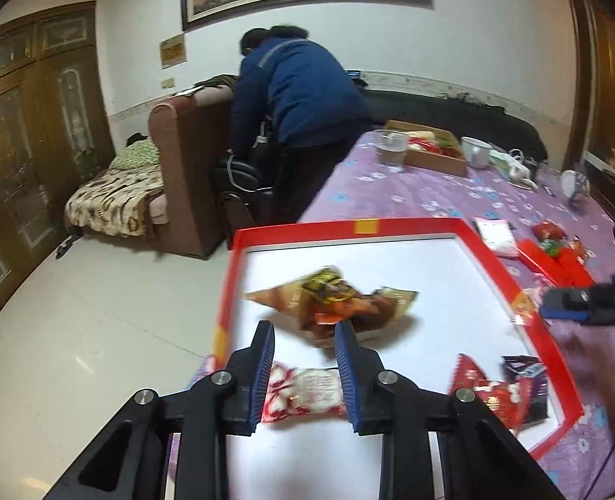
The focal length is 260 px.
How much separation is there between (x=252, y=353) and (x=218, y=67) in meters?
2.25

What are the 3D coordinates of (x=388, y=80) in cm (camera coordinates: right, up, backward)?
(53.7, 112.6, -142.2)

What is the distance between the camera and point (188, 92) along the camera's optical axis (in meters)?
0.99

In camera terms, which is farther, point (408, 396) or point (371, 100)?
point (371, 100)

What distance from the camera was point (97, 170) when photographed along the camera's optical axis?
212.6cm

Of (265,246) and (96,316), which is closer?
(265,246)

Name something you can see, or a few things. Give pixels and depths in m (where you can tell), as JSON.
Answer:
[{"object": "brown armchair", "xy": [184, 168], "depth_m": 1.095}, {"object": "dark purple shiny packet", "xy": [538, 394]}, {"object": "blue jacket", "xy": [299, 96], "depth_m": 0.835}, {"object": "crinkly red-and-white snack packet", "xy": [303, 392], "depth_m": 0.136}, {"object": "clear glass", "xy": [391, 151]}, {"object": "white cup", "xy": [478, 151], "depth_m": 0.502}]

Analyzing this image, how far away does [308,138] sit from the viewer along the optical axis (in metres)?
0.90

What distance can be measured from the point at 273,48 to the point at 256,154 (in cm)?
56.8

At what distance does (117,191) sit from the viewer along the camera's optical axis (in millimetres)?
1472

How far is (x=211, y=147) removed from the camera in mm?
1201

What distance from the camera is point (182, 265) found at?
1.41 meters

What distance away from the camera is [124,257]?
4.889 feet

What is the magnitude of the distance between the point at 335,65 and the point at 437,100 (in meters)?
0.86

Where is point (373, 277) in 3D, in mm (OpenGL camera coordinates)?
(62, -26, -238)

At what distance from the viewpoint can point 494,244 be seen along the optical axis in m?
0.27

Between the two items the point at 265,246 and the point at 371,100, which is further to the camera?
the point at 371,100

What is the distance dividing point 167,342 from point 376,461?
1149 mm
